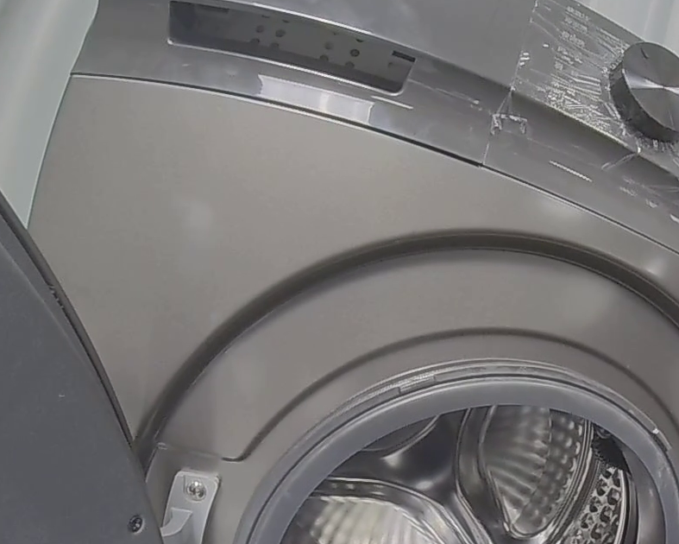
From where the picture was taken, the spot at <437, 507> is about fifty-one centimetres away.
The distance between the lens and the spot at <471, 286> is twenty-three centimetres.
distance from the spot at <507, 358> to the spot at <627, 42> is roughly twenty centimetres
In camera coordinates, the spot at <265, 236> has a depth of twenty-three centimetres.
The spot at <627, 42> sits twenty-three centimetres from the camera.
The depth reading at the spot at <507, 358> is twenty-three centimetres.
